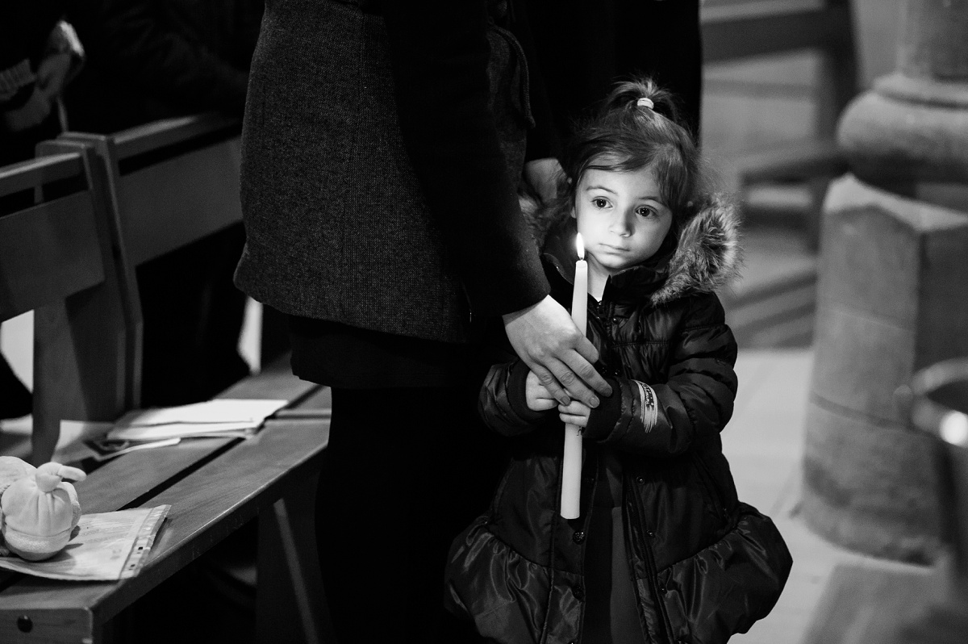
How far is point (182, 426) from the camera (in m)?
5.108
